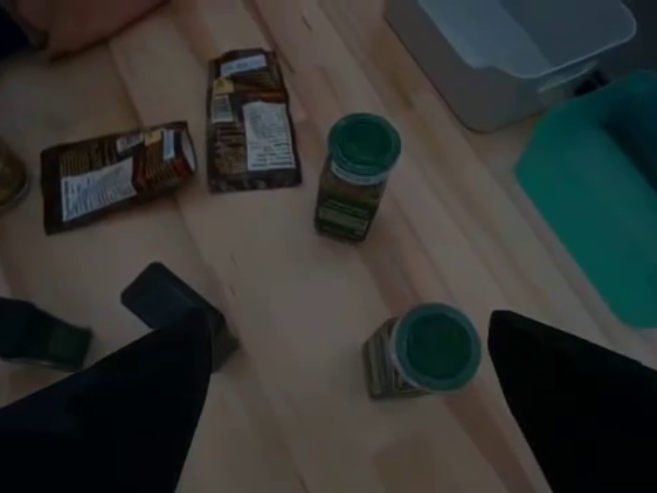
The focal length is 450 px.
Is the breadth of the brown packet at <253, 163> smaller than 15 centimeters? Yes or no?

yes

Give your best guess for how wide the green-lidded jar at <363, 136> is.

around 4.0 centimeters

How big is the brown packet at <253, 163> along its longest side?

around 12.1 centimeters

